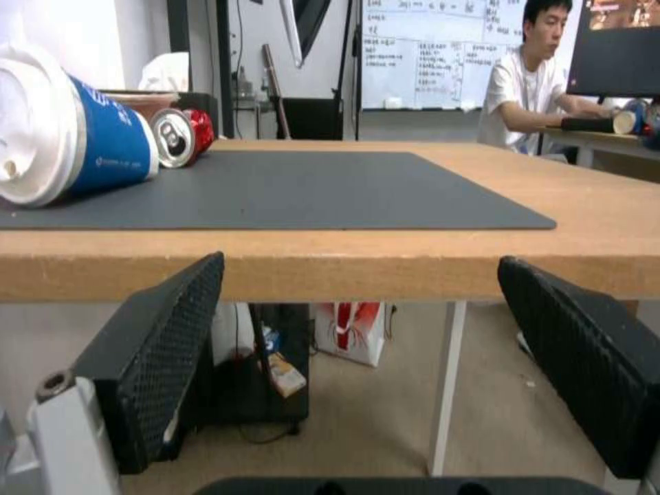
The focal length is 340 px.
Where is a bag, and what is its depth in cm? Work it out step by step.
Position in the image: (349, 328)
Endpoints: (315, 334), (383, 334)
Apparent span = 383 - 315 = 68 px
True span ≈ 29.9 cm
Depth = focal length · true span / apparent span = 340 · 29.9 / 68 = 149.5 cm
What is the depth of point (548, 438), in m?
1.117
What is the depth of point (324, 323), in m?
1.457
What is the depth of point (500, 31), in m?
2.451
